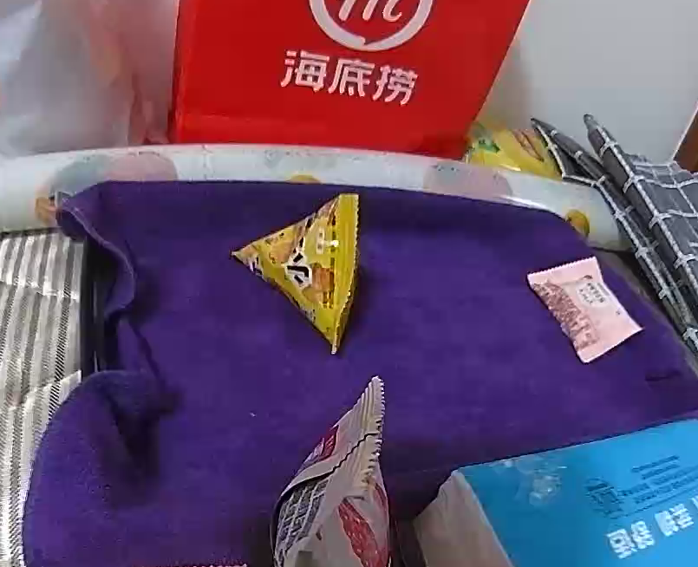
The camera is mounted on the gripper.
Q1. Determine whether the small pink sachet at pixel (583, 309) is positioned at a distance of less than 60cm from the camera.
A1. yes

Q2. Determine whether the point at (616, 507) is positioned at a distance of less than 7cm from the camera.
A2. no

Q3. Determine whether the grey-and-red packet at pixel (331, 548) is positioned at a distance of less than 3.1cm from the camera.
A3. no

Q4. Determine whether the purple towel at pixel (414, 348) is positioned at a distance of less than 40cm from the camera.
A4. yes

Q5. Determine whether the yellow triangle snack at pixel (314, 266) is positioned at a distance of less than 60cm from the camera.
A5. yes

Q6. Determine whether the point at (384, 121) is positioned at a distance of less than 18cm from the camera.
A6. no

